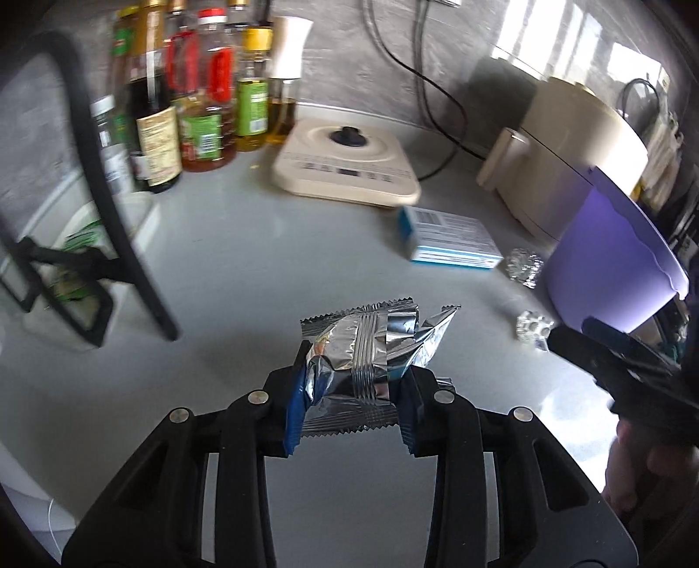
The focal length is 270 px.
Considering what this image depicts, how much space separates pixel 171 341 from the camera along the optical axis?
156 millimetres

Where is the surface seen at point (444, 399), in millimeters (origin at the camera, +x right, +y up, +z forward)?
(30, -37, 74)

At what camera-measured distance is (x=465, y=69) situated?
32.2 centimetres

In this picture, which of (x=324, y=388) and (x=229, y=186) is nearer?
(x=324, y=388)

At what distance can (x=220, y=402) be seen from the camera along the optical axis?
0.461 feet

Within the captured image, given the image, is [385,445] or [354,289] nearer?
[385,445]

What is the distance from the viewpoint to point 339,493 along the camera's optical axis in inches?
4.72

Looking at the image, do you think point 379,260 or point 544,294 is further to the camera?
point 544,294

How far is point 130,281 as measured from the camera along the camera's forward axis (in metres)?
0.106

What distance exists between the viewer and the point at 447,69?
0.328 m

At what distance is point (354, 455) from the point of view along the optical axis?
0.449 feet

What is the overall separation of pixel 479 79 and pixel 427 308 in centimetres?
42.8

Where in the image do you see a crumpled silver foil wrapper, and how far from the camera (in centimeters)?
(367, 350), 9.9 centimeters

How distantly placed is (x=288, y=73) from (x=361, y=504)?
46.8 cm

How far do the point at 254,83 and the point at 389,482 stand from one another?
0.433 meters

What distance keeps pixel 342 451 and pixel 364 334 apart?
3.47 inches

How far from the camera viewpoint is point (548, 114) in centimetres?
25.6

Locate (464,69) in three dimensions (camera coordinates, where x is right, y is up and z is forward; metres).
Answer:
(0.199, 0.363, 0.322)
